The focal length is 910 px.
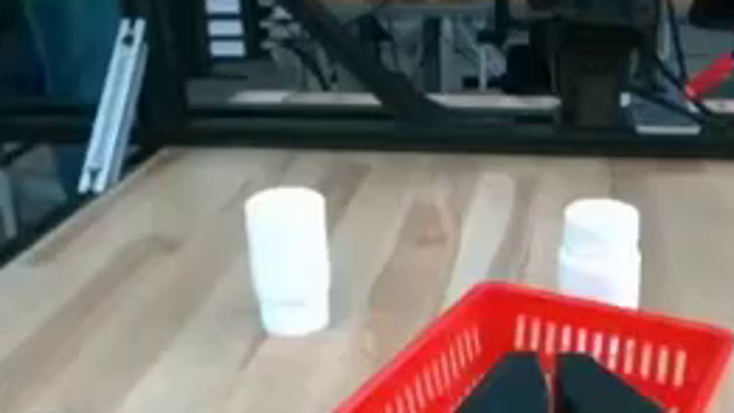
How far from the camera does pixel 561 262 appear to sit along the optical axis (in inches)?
17.46

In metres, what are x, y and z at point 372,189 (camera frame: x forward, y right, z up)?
(0.688, 0.006, 0.012)

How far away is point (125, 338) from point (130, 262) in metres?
0.098

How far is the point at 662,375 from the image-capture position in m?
0.341

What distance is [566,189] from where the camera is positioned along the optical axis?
0.667m

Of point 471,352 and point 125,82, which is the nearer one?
point 471,352

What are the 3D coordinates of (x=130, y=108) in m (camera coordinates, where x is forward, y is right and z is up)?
(0.757, -0.184, 0.077)

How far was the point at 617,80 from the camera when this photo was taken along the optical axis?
0.714 meters

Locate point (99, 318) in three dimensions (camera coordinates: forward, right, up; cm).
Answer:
(51.6, -14.3, -6.2)

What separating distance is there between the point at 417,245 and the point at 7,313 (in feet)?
0.786

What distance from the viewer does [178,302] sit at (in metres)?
0.529

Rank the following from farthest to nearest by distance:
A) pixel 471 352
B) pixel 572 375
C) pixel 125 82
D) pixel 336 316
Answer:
pixel 125 82 → pixel 336 316 → pixel 471 352 → pixel 572 375

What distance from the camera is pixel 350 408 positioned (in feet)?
1.008

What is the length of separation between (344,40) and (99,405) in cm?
40.0

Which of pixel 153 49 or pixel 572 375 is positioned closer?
pixel 572 375

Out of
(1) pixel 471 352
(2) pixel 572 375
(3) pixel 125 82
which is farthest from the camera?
(3) pixel 125 82

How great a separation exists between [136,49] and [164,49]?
25mm

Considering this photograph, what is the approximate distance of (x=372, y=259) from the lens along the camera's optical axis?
22.37 inches

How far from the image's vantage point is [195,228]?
63.4 cm

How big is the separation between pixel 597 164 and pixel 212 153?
319 mm

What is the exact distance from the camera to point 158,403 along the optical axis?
1.421 feet

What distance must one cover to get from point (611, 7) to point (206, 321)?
0.285 meters

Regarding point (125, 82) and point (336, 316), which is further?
point (125, 82)
